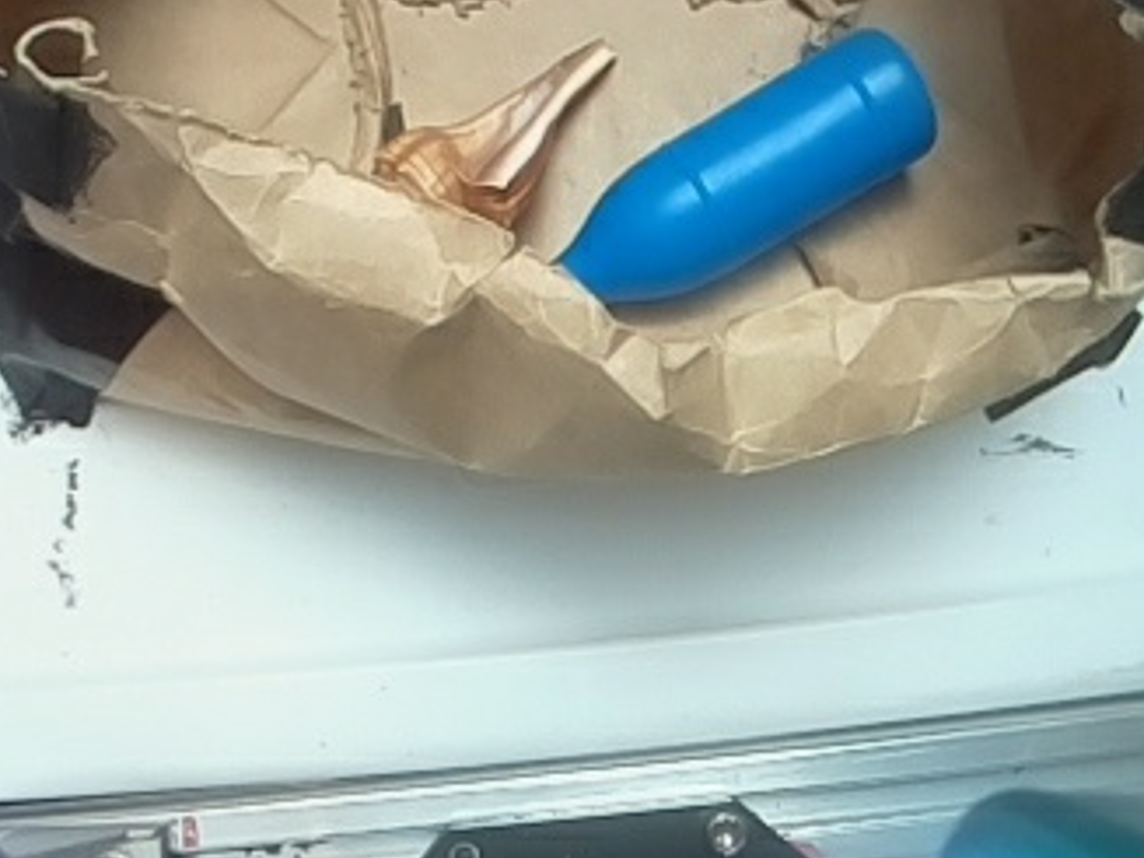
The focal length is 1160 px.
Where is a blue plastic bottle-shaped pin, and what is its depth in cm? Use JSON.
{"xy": [813, 141], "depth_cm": 25.4}
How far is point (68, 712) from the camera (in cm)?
28.3
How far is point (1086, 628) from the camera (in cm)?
27.7
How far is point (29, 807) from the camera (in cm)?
28.6
